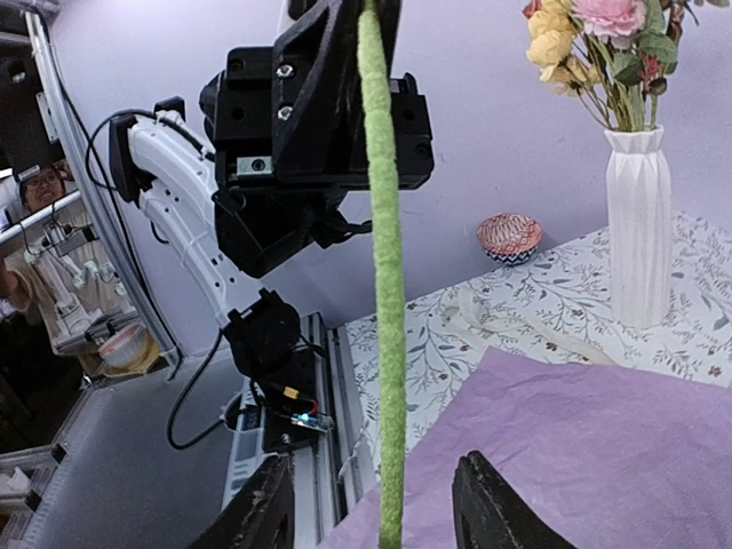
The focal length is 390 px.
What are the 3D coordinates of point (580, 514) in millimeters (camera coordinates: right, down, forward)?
(173, 196, 242)

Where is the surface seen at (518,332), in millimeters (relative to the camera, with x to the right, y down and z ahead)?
(200, 79, 487)

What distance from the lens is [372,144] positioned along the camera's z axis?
0.304 feet

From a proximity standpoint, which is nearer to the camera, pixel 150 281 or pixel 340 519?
pixel 340 519

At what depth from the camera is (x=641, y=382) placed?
0.327 meters

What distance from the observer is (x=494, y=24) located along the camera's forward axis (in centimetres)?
55.2

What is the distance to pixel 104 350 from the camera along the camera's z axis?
2.207 ft

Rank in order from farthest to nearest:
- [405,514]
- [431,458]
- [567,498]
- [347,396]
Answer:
[347,396]
[431,458]
[405,514]
[567,498]

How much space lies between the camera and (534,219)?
70.1 cm

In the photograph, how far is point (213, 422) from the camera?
0.496 meters

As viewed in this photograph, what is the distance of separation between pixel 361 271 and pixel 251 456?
380mm

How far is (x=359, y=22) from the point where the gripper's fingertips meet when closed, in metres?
0.124

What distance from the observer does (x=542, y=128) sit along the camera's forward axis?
2.087 feet

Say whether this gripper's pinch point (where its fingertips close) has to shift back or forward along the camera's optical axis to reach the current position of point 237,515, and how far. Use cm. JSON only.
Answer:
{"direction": "back", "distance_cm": 3.0}

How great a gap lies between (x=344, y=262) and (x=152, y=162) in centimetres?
39.1

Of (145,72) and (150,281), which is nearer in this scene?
(145,72)

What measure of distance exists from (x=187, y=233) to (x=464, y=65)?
0.507 metres

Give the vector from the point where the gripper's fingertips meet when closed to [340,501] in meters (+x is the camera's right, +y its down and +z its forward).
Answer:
(-0.028, 0.173, 0.246)

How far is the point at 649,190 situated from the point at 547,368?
229 millimetres

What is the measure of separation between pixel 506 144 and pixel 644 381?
468 millimetres

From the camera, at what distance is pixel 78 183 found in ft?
1.740

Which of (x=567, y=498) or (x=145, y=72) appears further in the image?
(x=145, y=72)

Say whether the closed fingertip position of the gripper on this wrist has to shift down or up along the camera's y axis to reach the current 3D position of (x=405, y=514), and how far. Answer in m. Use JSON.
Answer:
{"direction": "down", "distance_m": 0.168}

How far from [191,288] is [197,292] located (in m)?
0.012

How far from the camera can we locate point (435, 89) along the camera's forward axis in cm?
59.1

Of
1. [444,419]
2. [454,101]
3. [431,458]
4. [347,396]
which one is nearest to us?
[431,458]

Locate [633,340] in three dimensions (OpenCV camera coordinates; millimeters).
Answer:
(321, 81, 392)
